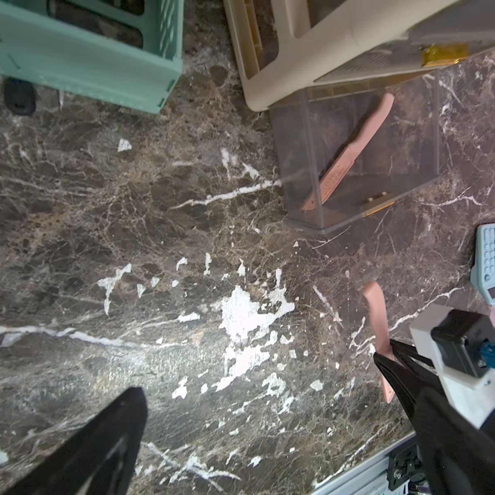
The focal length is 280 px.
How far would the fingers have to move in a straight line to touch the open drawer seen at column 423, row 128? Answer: 43.8 cm.
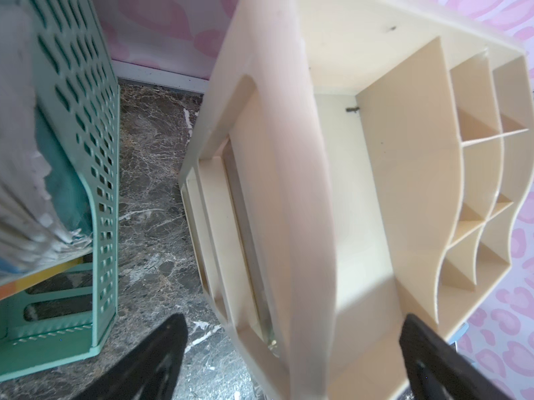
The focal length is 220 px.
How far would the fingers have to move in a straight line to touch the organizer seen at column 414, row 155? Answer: 9.7 cm.
